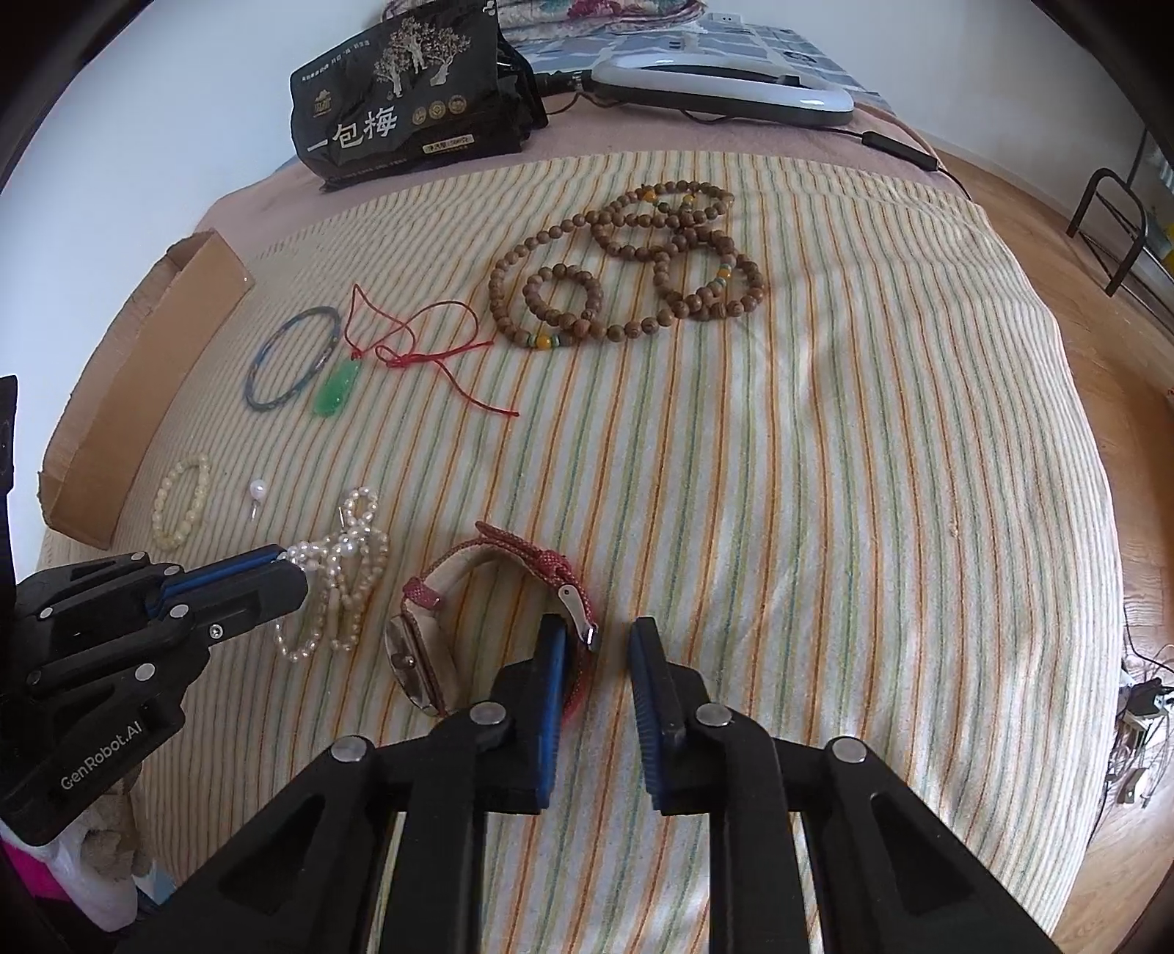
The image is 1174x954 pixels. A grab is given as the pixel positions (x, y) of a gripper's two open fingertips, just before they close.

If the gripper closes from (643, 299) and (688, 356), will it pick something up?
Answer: Yes

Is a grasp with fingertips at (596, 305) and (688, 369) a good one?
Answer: No

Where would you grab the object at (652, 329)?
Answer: [[620, 294], [661, 382]]

